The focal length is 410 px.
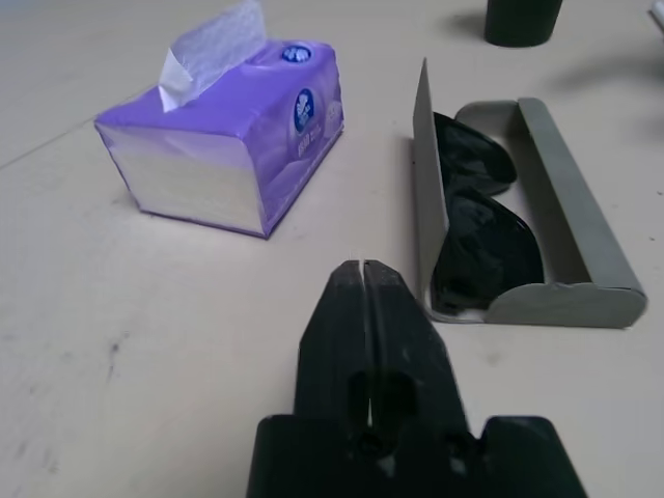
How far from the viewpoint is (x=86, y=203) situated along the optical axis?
0.901ft

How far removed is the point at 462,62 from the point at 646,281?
0.278 metres

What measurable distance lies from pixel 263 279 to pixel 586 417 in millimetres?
147

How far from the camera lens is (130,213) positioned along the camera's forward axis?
0.262 m

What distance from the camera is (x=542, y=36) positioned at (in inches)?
15.40

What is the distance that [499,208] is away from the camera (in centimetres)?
19.4

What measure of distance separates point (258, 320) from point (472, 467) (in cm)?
14.0

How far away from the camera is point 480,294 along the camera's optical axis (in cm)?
16.9

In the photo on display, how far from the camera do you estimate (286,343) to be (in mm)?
178

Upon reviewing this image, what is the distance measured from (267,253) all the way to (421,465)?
17.1 cm

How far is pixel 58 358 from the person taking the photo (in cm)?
18.4

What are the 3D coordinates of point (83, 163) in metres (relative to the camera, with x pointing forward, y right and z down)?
(0.318, -0.193, -0.069)

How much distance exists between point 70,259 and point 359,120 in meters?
0.221

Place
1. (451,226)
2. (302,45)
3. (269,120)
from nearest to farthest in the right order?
(451,226) → (269,120) → (302,45)

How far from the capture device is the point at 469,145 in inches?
9.30

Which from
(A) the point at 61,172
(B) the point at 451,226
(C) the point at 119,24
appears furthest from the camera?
(C) the point at 119,24

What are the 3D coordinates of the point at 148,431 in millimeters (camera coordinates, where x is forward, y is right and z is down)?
(155, -70, 69)

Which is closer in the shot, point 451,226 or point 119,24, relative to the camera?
point 451,226

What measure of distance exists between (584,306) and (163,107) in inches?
8.71

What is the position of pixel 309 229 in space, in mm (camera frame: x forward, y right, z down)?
(232, -12, -12)

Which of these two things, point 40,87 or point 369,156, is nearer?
point 369,156

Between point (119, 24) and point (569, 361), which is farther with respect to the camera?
point (119, 24)

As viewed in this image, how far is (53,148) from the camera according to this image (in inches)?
13.40
